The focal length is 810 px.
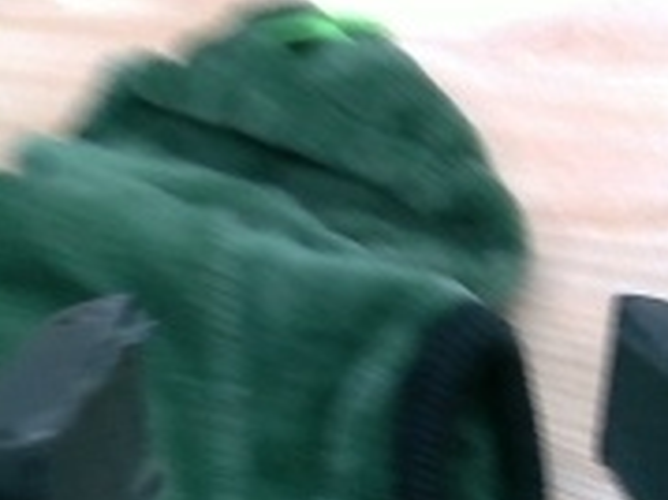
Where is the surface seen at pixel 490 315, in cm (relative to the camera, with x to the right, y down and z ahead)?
(2.6, 1.1, 13.8)

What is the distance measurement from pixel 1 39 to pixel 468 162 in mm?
220

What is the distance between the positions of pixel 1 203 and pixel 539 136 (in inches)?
5.27

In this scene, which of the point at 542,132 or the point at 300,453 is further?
the point at 542,132

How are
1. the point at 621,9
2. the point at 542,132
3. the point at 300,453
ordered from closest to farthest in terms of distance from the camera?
the point at 300,453
the point at 542,132
the point at 621,9

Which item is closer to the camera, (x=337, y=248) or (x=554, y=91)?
(x=337, y=248)

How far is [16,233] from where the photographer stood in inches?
6.95

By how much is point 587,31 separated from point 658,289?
9.8 cm

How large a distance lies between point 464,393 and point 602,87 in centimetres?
12.3

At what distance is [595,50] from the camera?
0.236 m

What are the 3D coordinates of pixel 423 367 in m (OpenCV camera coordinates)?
(0.015, 0.020, 0.134)

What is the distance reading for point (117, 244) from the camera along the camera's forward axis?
0.165m

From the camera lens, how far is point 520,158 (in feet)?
0.694

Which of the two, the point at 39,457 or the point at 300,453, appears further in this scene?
the point at 300,453

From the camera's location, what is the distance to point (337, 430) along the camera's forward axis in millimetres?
135

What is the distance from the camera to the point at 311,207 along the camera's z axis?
0.630 feet

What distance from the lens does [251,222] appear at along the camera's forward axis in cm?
16.7

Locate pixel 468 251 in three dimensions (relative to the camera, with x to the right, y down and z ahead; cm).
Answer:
(2.9, 0.1, 18.1)

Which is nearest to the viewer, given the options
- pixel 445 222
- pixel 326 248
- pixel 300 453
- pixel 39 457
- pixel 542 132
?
pixel 39 457

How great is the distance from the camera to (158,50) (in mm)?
290

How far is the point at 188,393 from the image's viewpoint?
150mm

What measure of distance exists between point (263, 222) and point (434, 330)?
49 mm

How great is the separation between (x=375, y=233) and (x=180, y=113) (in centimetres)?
6.6
